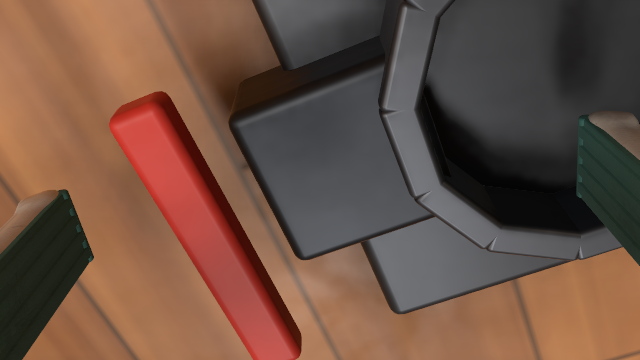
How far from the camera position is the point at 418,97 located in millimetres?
158

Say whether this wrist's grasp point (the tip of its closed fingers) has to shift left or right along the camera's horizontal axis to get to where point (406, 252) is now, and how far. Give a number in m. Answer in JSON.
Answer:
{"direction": "right", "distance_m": 0.031}

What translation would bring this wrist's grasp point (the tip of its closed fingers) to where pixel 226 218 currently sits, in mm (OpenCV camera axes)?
(-25, 7, -15)

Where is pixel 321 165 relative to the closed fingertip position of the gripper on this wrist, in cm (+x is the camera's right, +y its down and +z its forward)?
(0.0, -0.7, 0.0)

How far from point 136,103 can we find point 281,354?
85 mm

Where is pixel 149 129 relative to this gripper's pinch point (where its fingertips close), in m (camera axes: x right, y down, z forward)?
(-0.041, -0.015, -0.030)

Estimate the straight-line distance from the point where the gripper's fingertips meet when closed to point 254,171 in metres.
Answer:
0.020

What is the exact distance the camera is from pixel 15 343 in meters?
0.142

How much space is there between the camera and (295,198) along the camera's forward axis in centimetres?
17.8

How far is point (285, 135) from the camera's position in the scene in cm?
16.8

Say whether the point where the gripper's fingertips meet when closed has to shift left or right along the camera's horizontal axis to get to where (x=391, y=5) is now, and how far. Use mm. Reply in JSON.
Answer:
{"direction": "right", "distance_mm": 19}

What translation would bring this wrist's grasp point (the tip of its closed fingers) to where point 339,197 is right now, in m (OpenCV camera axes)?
(0.006, 0.002, 0.005)

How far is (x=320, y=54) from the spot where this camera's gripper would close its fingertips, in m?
0.041

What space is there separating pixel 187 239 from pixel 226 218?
0.012m

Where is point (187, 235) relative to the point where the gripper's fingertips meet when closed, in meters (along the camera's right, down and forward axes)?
(-0.035, 0.012, -0.016)

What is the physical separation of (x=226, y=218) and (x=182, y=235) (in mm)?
12

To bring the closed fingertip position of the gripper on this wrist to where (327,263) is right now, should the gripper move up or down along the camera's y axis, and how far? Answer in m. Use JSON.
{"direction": "down", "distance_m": 0.030}

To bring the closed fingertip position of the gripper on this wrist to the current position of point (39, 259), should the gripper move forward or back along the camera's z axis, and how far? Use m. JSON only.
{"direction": "back", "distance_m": 0.018}

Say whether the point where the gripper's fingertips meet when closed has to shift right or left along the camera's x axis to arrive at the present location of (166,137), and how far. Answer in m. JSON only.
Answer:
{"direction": "left", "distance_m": 0.037}

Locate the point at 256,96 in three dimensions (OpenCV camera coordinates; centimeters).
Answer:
(-1.8, -2.4, 17.2)
